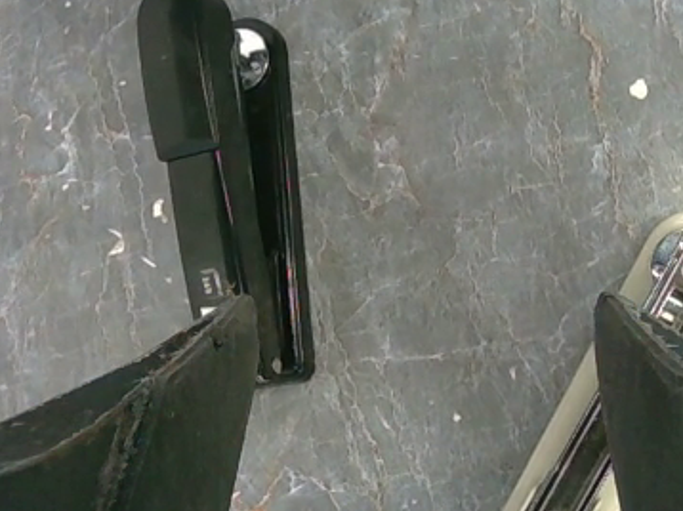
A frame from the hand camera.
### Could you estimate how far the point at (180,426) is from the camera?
about 108 millimeters

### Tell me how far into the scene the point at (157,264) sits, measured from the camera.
about 329 millimeters

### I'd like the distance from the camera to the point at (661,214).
about 250 millimeters

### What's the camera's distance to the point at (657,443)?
about 104 millimeters

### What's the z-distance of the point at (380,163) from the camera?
about 294 millimeters

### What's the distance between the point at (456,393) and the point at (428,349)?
about 19 millimeters

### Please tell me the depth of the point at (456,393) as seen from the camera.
about 272 millimeters

